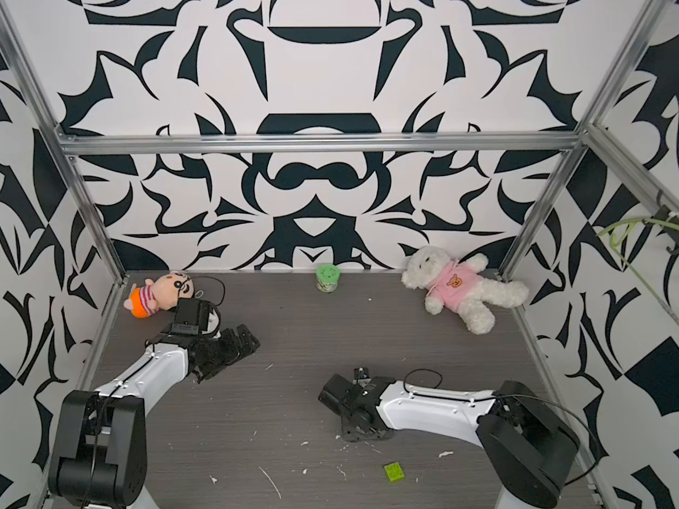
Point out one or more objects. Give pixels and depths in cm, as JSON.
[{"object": "green lidded plastic jar", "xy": [327, 274], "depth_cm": 115.5}, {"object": "white teddy bear pink shirt", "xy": [457, 286], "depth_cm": 108.7}]
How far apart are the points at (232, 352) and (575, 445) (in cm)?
58.2
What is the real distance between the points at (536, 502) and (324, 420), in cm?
49.7
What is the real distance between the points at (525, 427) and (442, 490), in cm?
38.1
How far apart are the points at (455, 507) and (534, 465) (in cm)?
41.2
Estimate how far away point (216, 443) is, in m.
0.904
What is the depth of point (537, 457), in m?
0.481
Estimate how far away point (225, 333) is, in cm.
84.5
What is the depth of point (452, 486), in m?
0.842
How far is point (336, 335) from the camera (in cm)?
109.9
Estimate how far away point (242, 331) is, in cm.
85.9
